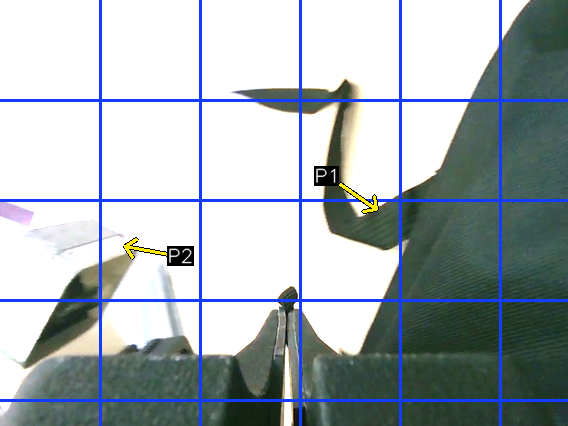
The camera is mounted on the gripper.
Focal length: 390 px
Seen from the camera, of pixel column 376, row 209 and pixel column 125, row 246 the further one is pixel column 376, row 209.
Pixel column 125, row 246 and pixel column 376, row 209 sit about 15.9cm from each other.
